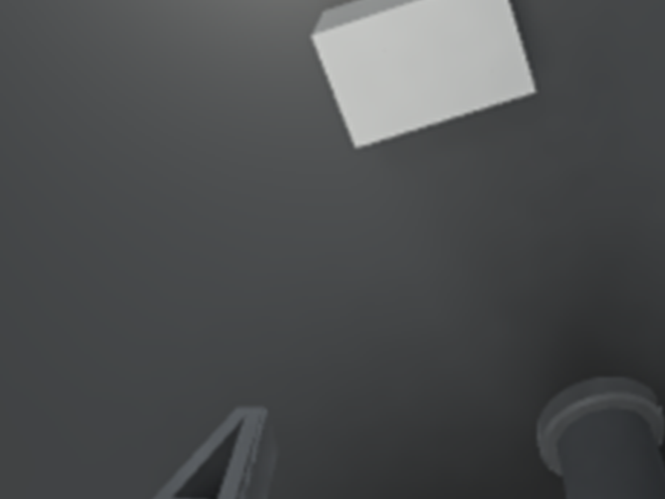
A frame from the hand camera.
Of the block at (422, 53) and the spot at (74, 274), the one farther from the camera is the spot at (74, 274).
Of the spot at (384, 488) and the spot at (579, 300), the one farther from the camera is the spot at (384, 488).
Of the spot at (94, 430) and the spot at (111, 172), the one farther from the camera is the spot at (94, 430).
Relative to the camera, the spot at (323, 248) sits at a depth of 46cm.
